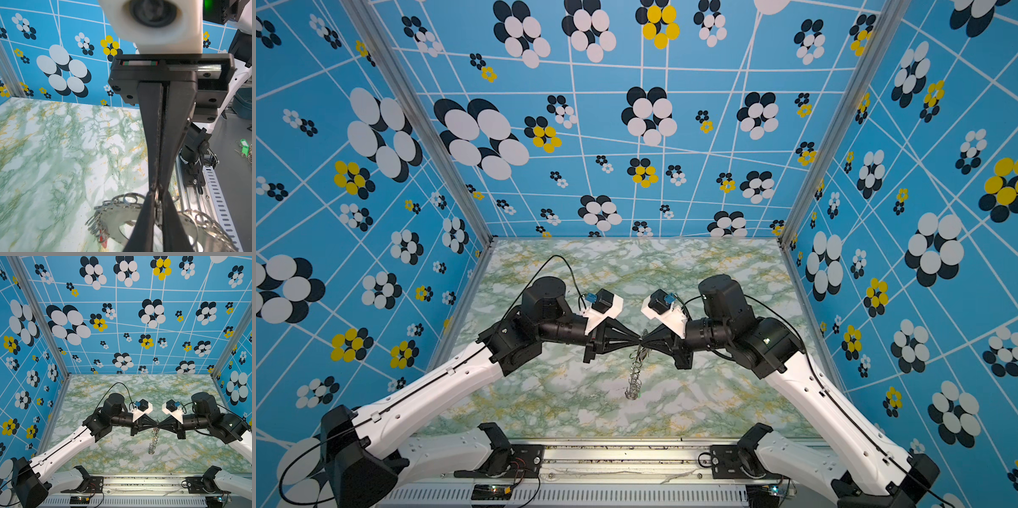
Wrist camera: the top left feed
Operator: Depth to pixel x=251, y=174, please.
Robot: 16.4 inches.
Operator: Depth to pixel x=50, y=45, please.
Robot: 24.9 inches.
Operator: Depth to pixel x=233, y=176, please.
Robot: 16.5 inches.
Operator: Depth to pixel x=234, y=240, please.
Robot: 12.2 inches.
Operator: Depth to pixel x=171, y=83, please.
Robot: 3.7 inches.
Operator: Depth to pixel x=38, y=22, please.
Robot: 23.1 inches.
